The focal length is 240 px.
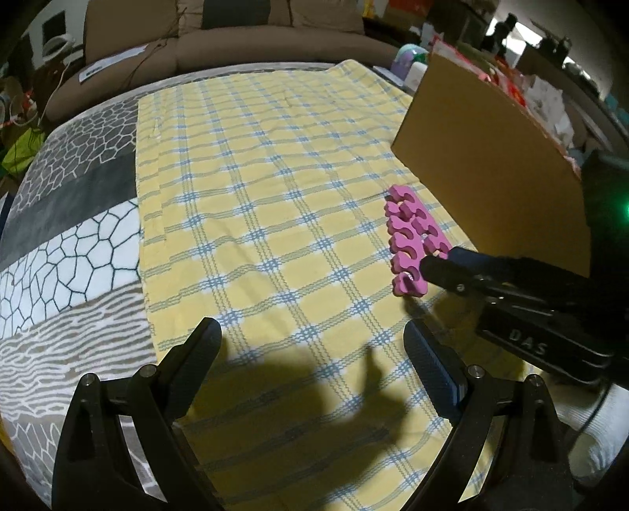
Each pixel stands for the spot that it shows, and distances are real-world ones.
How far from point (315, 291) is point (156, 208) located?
0.159 meters

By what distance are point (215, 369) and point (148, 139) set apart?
282mm

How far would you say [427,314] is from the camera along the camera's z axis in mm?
180

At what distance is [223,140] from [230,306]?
7.72 inches

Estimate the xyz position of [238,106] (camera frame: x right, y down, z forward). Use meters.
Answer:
(-0.107, -0.215, 0.295)

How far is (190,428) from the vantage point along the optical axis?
0.360ft

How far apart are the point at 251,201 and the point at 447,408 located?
0.202 meters

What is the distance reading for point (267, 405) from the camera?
0.421ft

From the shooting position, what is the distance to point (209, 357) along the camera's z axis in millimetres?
94

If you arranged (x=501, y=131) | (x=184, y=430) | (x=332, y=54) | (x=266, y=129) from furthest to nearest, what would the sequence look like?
(x=332, y=54)
(x=266, y=129)
(x=501, y=131)
(x=184, y=430)

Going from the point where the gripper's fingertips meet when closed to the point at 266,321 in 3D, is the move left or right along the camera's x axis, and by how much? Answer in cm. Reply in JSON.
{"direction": "left", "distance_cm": 3.0}

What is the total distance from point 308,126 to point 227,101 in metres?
0.141

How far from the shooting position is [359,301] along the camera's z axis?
17.7cm

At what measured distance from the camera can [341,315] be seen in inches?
6.64

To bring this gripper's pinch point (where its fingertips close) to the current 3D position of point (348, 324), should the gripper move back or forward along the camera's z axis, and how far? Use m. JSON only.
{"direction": "forward", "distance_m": 0.035}

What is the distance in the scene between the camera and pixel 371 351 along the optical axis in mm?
158

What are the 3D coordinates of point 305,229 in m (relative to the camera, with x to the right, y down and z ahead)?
(-0.006, -0.020, 0.201)

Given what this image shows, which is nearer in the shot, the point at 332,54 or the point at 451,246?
the point at 451,246

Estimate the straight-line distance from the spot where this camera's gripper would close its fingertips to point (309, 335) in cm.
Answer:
3.2

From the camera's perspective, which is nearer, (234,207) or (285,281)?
(285,281)

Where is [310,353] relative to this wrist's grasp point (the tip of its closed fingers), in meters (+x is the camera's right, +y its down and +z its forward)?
(-0.001, 0.030, 0.020)

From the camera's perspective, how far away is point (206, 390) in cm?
12.5

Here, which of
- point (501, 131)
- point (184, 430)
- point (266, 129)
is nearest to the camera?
point (184, 430)

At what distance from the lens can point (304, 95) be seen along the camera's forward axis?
1.112ft

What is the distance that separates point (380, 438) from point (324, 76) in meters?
0.576

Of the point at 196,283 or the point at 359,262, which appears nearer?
the point at 196,283

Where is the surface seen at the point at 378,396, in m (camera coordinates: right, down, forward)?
(0.045, 0.097, 0.141)
